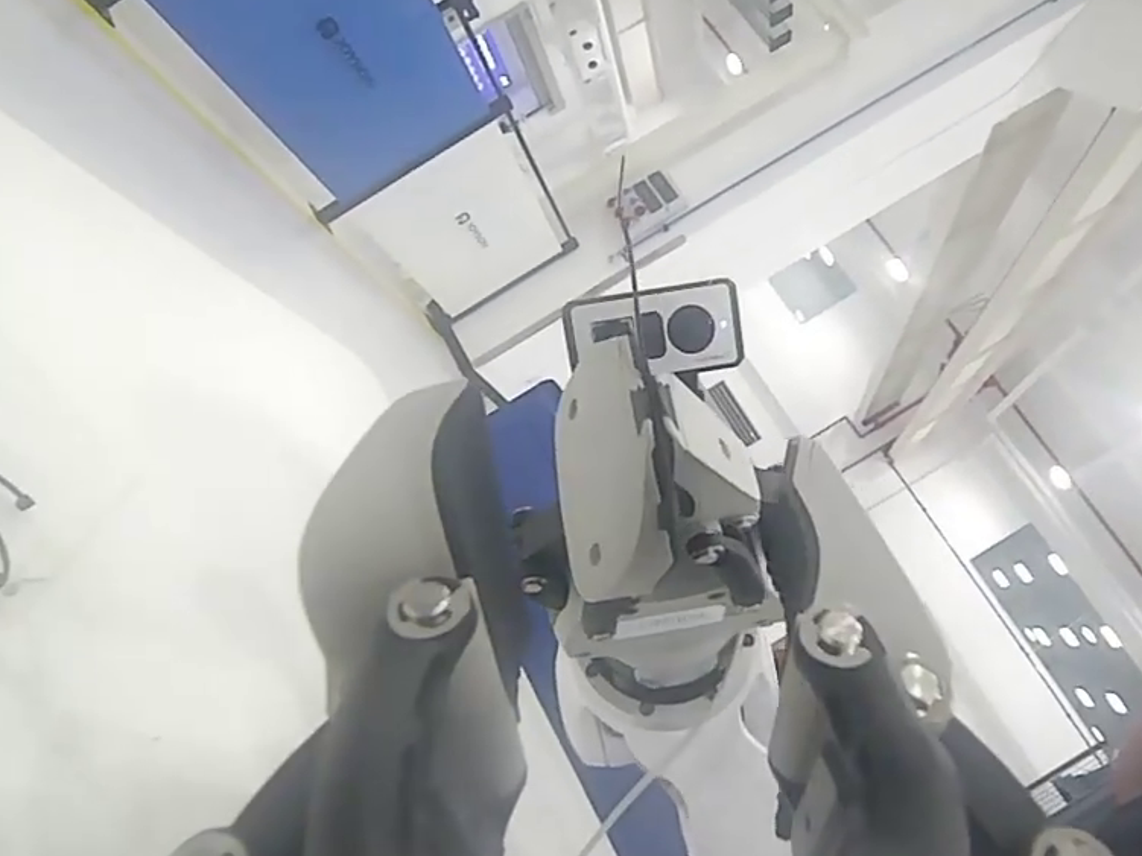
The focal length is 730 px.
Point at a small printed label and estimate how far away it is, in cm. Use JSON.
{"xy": [712, 611], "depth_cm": 21.6}
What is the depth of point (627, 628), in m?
0.214
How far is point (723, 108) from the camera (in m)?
4.838
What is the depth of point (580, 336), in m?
0.275
